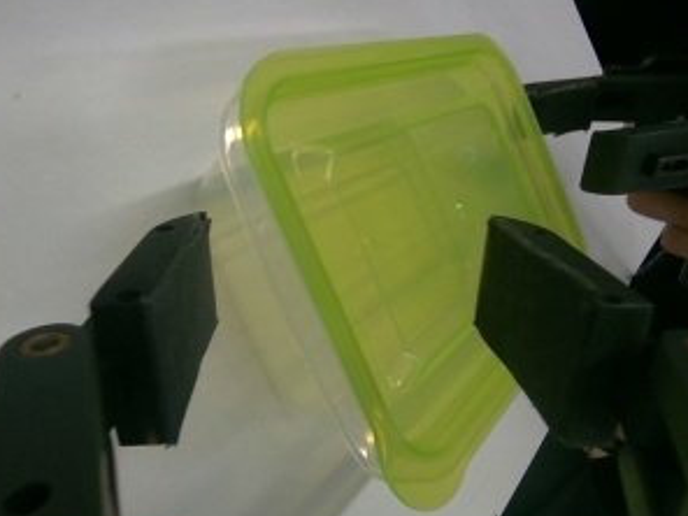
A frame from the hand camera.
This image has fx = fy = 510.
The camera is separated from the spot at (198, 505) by 128 millimetres.
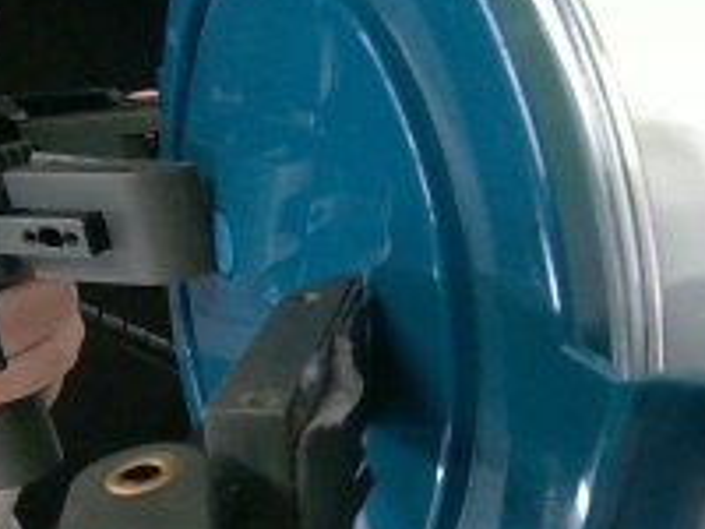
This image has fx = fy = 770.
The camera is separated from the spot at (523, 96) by 72 millimetres.
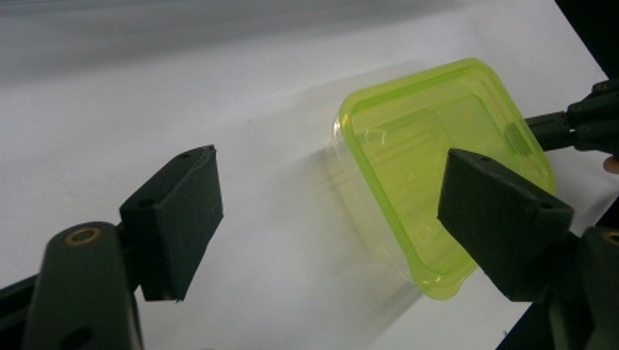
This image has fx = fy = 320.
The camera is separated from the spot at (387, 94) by 184 millimetres.
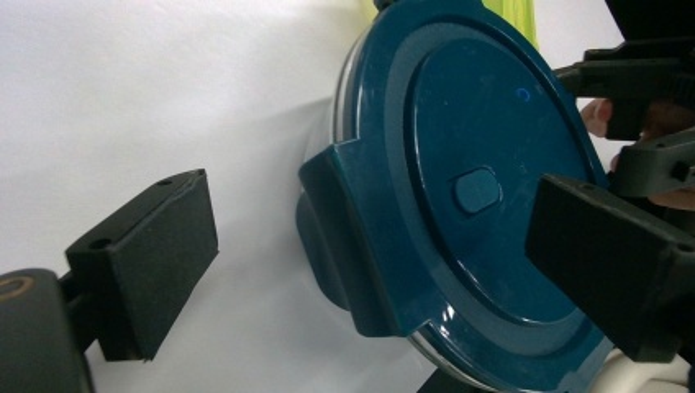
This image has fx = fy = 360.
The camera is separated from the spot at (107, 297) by 60 millimetres.
